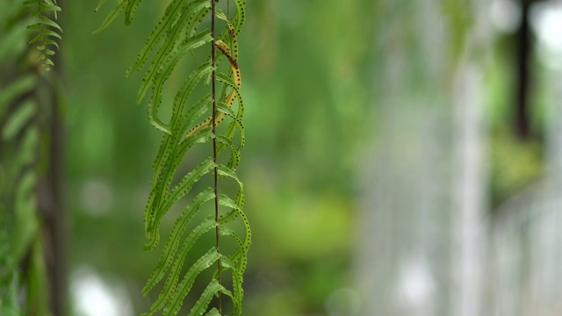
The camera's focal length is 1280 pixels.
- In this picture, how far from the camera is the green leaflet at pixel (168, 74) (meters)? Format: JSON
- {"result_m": 0.716}
